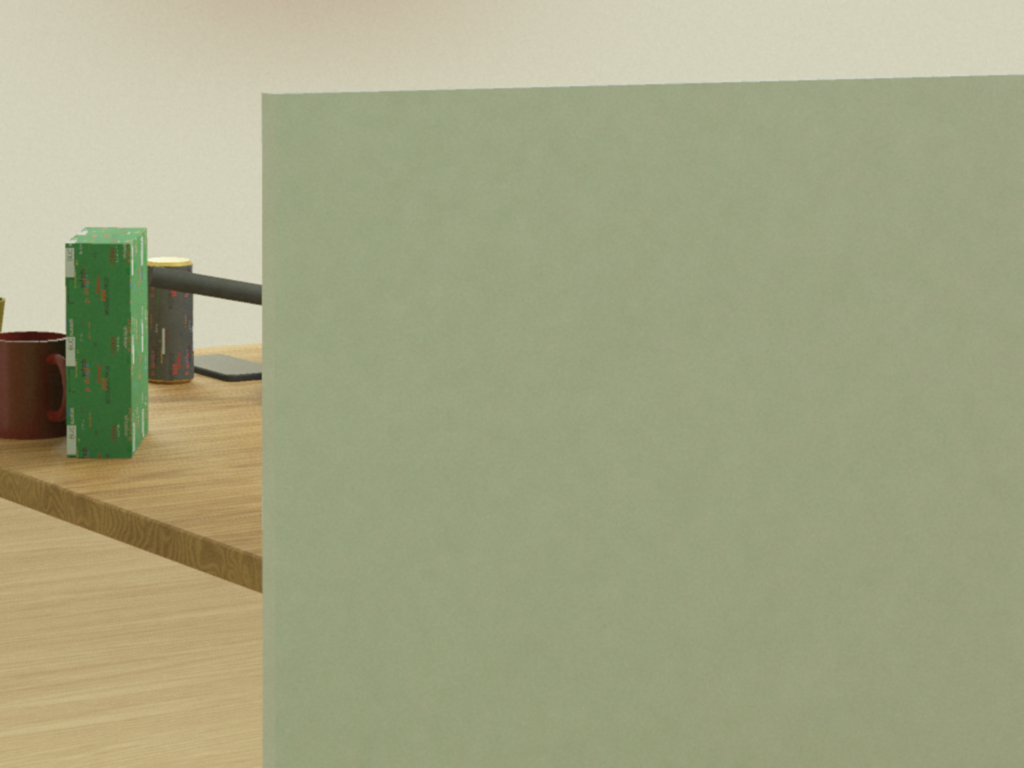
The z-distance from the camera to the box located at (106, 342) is 2.87 metres.
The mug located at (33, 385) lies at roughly 2.97 metres from the camera.
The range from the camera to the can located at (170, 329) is 3.33 metres.
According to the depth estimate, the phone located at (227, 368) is 3.41 metres from the camera.
